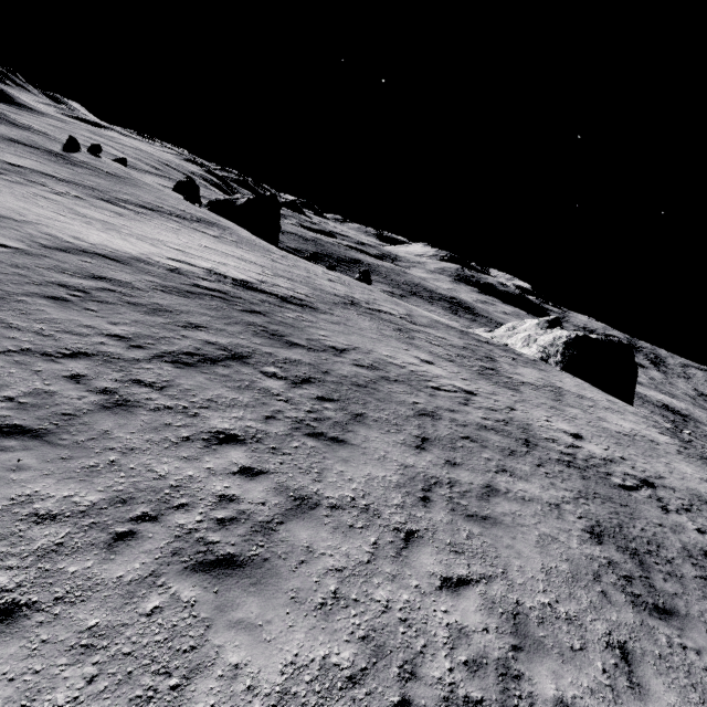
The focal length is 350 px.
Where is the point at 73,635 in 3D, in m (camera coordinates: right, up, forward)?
(-2.92, -2.94, 3.68)

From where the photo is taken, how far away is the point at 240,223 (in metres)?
49.0

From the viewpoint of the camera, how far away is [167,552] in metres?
4.81

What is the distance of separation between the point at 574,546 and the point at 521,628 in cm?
381

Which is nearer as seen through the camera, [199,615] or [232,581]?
[199,615]

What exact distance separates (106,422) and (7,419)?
134 centimetres

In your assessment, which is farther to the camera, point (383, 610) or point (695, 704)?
point (695, 704)

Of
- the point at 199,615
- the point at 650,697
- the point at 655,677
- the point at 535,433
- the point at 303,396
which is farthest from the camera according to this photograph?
the point at 535,433

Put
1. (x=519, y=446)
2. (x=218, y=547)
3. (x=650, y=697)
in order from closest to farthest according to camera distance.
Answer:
(x=218, y=547)
(x=650, y=697)
(x=519, y=446)

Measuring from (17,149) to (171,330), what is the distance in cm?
3541

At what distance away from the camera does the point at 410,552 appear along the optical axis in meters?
6.46

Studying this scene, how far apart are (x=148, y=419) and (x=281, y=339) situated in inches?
281

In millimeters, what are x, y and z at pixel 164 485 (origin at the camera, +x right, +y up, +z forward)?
(-3086, -2150, 5758)

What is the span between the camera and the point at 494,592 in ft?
20.9

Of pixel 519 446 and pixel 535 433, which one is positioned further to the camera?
pixel 535 433

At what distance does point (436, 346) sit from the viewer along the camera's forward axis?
23344 millimetres

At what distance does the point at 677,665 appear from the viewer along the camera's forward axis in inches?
253

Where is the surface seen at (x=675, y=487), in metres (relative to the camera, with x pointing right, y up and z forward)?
(14.10, -5.88, 15.48)

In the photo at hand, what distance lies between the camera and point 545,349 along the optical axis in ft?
129

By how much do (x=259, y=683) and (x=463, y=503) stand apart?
5.90 m

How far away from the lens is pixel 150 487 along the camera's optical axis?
5.62 m

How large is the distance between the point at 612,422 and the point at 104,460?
26105 mm

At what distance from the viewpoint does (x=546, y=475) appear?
11750mm
